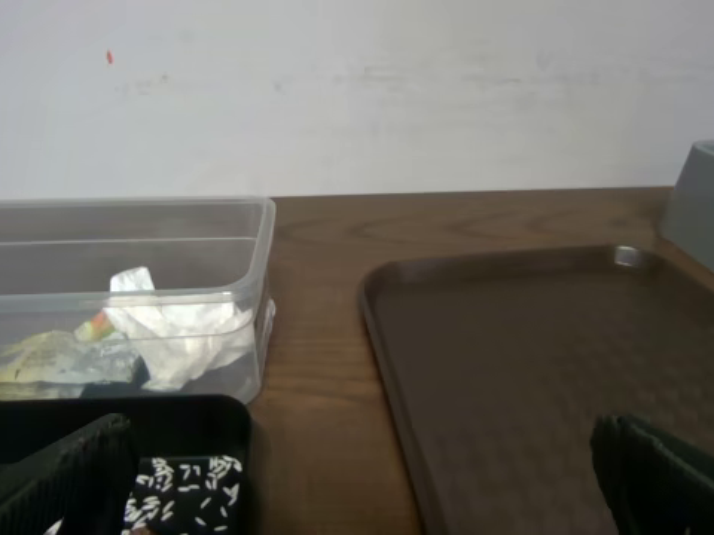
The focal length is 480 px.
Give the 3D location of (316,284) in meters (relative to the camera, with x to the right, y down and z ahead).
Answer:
(-0.037, 0.016, 0.442)

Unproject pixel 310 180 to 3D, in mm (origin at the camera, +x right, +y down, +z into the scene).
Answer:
(-59, -110, 613)

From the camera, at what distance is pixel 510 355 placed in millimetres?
356

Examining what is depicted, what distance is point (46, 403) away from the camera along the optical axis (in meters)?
0.267

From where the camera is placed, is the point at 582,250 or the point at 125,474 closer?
the point at 125,474

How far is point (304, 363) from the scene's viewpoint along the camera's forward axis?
35.2 cm

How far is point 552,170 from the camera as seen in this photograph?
635mm

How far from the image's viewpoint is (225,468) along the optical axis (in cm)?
27.5

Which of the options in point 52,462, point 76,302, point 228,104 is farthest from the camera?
point 228,104

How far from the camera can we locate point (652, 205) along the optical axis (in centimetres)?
60.2

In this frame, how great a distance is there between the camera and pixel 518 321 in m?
0.392

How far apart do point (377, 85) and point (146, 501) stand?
47.1 centimetres

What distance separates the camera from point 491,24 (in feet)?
1.759

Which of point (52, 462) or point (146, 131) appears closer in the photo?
point (52, 462)

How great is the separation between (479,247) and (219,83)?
0.340 m

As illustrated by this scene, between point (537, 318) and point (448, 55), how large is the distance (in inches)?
12.88

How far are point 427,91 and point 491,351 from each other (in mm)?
342

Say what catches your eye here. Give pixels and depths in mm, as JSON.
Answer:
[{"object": "white wall", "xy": [365, 89], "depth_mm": 561}]
